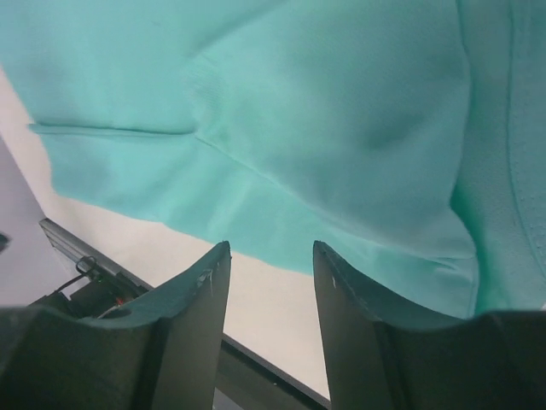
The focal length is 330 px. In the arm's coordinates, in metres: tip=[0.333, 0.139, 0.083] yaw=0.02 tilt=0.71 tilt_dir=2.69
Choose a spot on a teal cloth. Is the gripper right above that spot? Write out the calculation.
Teal cloth: at (268, 125)
Spot straight below the gripper: (333, 196)
Error right in the image ~ -0.046 m
Error up in the image ~ 0.032 m
Image right, in the arm's axes = (cos(yaw), sin(yaw)) = (cos(0.02), sin(0.02)) = (1.000, 0.020)
Image up, in the arm's axes = (-sin(yaw), cos(yaw)) = (-0.020, 1.000)
Move = error right * image right + error up * image up = -0.046 * (1.000, 0.020) + 0.032 * (-0.020, 1.000) = (-0.047, 0.031) m
Target = tip + move = (0.333, 0.139) + (-0.047, 0.031) = (0.286, 0.170) m
Distance to move = sqrt((-0.047)**2 + 0.031**2) = 0.056 m
Lined up (within 0.02 m)? 0.056 >= 0.02, so no
